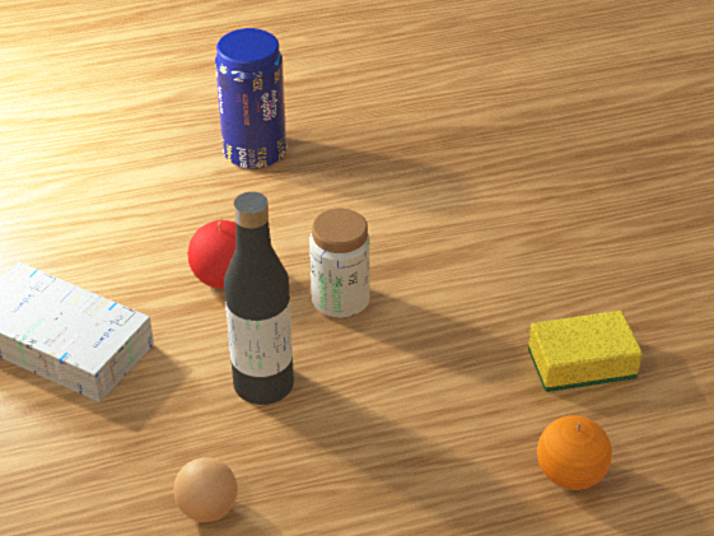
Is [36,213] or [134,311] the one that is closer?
[134,311]

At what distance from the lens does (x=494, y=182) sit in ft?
5.190

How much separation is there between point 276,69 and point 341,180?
0.502 ft

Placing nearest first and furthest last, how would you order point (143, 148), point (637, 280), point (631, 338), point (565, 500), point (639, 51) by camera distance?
point (565, 500) → point (631, 338) → point (637, 280) → point (143, 148) → point (639, 51)

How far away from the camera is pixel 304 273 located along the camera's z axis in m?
1.470

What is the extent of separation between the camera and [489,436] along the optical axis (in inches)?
51.24

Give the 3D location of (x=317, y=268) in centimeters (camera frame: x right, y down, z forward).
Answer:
(-4.0, 0.0, 137.8)

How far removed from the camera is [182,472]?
3.957ft

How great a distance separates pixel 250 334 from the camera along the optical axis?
1266 mm

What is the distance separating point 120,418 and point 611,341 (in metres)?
0.483

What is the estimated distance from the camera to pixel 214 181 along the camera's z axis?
1585 mm

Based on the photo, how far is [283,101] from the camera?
61.60 inches

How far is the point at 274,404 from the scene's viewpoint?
1.332 meters

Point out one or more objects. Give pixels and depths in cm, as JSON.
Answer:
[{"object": "ball", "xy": [205, 489], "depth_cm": 119.1}, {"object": "jar", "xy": [251, 98], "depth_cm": 152.6}, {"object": "sponge", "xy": [584, 350], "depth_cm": 133.2}, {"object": "bottle", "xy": [257, 308], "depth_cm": 124.3}]

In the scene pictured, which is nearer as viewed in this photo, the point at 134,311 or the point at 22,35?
the point at 134,311

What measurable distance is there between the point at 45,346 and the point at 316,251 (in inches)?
11.07

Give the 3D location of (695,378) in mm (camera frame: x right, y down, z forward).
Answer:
(335, 109, 1355)

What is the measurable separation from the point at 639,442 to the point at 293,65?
0.718 meters
